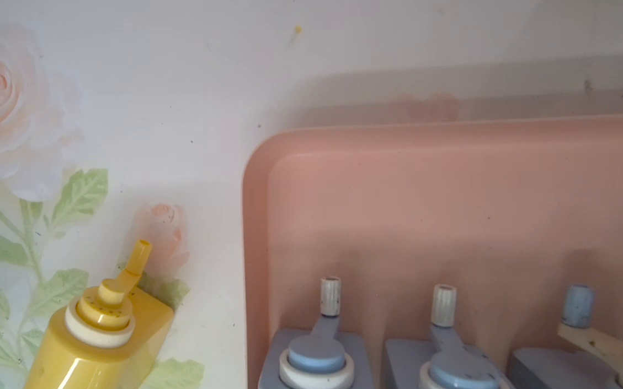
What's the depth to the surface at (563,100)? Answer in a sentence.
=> The surface at (563,100) is at a depth of 22.7 cm.
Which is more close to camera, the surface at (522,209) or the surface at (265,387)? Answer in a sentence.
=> In the depth comparison of the surface at (522,209) and the surface at (265,387), the closer one is the surface at (265,387).
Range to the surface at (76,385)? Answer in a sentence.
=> The z-distance from the camera to the surface at (76,385) is 15.7 cm.
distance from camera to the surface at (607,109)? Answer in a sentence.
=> Relative to the camera, the surface at (607,109) sits at a depth of 22.7 cm.
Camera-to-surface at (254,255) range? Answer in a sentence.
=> The surface at (254,255) has a depth from the camera of 20.9 cm.
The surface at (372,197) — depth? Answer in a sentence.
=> The surface at (372,197) sits 22.9 cm from the camera.
